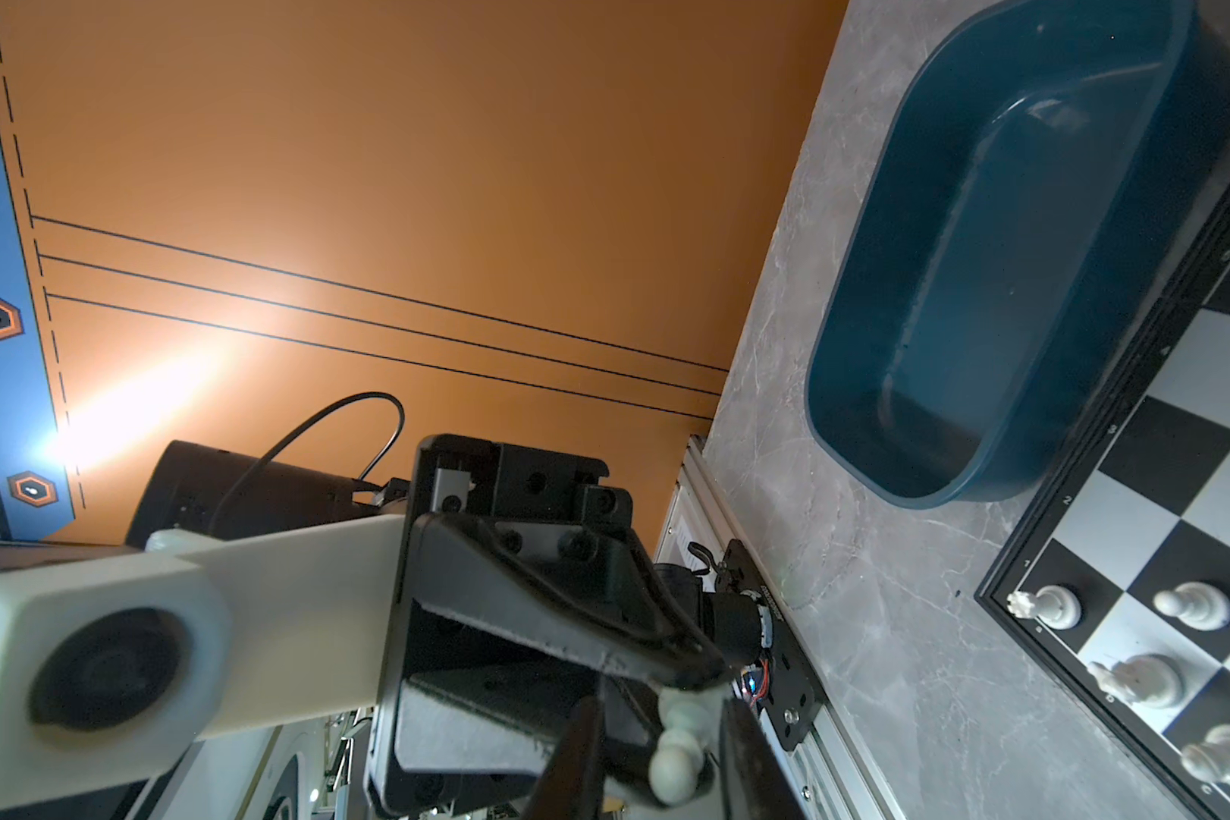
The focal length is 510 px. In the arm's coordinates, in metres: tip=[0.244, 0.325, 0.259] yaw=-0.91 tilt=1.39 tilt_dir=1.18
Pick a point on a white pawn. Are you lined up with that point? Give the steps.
White pawn: pixel (675, 768)
Spot straight below the gripper: (674, 724)
Gap right in the picture ≈ 0.004 m
Gap up in the picture ≈ -0.007 m
Picture right, in the arm's axes = (cos(yaw), sin(yaw)) = (cos(-0.91), sin(-0.91)) = (0.614, -0.790)
Picture up, in the arm's axes = (-sin(yaw), cos(yaw)) = (0.790, 0.614)
Move = gap right · picture right + gap up · picture up = 0.004 · (0.614, -0.790) + (-0.007) · (0.790, 0.614) = (-0.003, -0.007) m
Target = tip + move = (0.244, 0.325) + (-0.003, -0.007) = (0.241, 0.318) m
Distance to move = √((-0.003)² + (-0.007)²) = 0.008 m
Lined up (within 0.02 m)? 0.008 < 0.02, so yes
